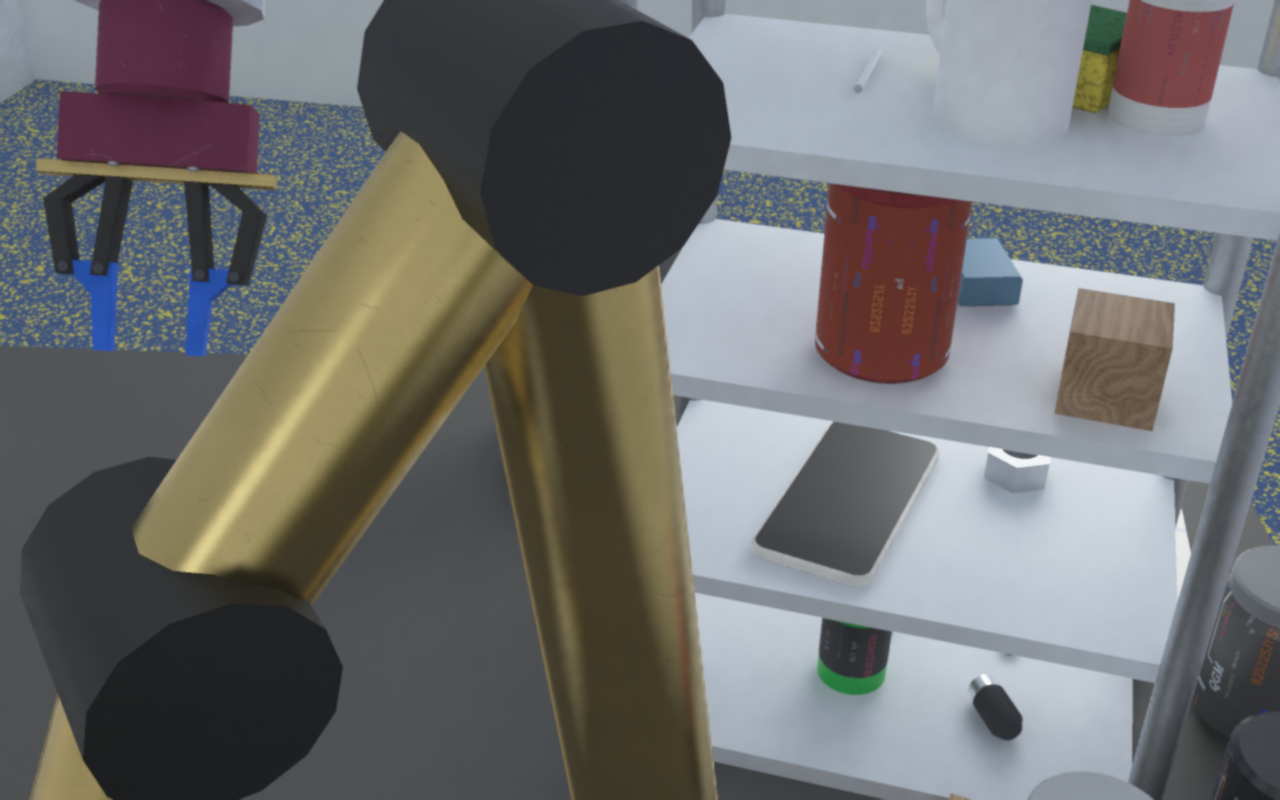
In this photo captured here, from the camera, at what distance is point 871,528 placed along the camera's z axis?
88.8cm

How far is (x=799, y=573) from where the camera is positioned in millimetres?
865

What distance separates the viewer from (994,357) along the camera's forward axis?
81.2 cm

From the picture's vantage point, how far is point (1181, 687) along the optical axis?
795 millimetres

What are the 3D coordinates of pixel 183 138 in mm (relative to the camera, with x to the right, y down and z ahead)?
(-198, -114, 640)

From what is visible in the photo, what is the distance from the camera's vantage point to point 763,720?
951mm

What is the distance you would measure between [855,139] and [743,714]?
40.8cm

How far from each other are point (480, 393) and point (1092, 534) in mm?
586

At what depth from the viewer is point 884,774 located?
2.997 feet

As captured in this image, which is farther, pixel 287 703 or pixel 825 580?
pixel 825 580

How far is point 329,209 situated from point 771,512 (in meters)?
2.855

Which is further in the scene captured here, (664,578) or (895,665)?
(895,665)

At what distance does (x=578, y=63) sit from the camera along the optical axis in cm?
34.3

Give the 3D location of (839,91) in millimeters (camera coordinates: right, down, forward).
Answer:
(105, -162, 775)

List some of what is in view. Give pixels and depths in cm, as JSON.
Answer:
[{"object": "nut", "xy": [1016, 470], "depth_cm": 92.5}, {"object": "cube", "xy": [1116, 359], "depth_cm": 73.8}]

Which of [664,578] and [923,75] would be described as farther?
[923,75]

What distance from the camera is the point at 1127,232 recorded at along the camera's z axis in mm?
3533

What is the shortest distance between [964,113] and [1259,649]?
1.369 feet
